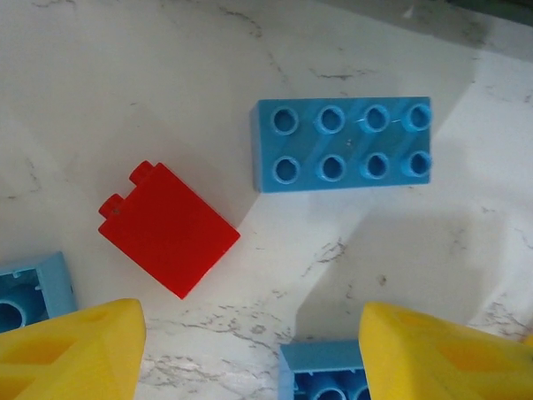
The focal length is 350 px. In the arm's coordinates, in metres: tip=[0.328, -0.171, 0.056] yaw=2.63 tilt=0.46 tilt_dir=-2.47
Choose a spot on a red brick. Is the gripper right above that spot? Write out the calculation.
Red brick: at (169, 232)
Where the gripper would land: (232, 274)
Offset right in the image ~ -0.024 m
Offset up in the image ~ 0.020 m
Image right, in the arm's axes = (cos(yaw), sin(yaw)) = (cos(2.63), sin(2.63)) = (-0.872, 0.490)
Image up, in the arm's axes = (-sin(yaw), cos(yaw)) = (-0.490, -0.872)
Move = offset right * image right + offset up * image up = -0.024 * (-0.872, 0.490) + 0.020 * (-0.490, -0.872) = (0.011, -0.029) m
Target = tip + move = (0.328, -0.171) + (0.011, -0.029) = (0.339, -0.200) m
Distance to move = sqrt(0.011**2 + (-0.029)**2) = 0.031 m
Lined up (within 0.02 m)? 0.031 >= 0.02, so no
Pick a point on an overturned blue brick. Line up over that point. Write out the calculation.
Overturned blue brick: at (322, 390)
Where the gripper would land: (232, 274)
Offset right in the image ~ 0.030 m
Offset up in the image ~ -0.039 m
Image right, in the arm's axes = (cos(yaw), sin(yaw)) = (cos(2.63), sin(2.63)) = (-0.872, 0.490)
Image up, in the arm's axes = (-sin(yaw), cos(yaw)) = (-0.490, -0.872)
Move = offset right * image right + offset up * image up = 0.030 * (-0.872, 0.490) + (-0.039) * (-0.490, -0.872) = (-0.007, 0.049) m
Target = tip + move = (0.328, -0.171) + (-0.007, 0.049) = (0.321, -0.122) m
Distance to move = sqrt((-0.007)**2 + 0.049**2) = 0.049 m
Lined up before moving (within 0.02 m)? 0.049 >= 0.02, so no
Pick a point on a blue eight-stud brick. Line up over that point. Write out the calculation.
Blue eight-stud brick: at (344, 144)
Where the gripper would land: (232, 274)
Offset right in the image ~ 0.035 m
Offset up in the image ~ 0.050 m
Image right, in the arm's axes = (cos(yaw), sin(yaw)) = (cos(2.63), sin(2.63)) = (-0.872, 0.490)
Image up, in the arm's axes = (-sin(yaw), cos(yaw)) = (-0.490, -0.872)
Move = offset right * image right + offset up * image up = 0.035 * (-0.872, 0.490) + 0.050 * (-0.490, -0.872) = (-0.055, -0.026) m
Target = tip + move = (0.328, -0.171) + (-0.055, -0.026) = (0.273, -0.197) m
Distance to move = sqrt((-0.055)**2 + (-0.026)**2) = 0.061 m
Lined up before moving (within 0.02 m)? 0.061 >= 0.02, so no
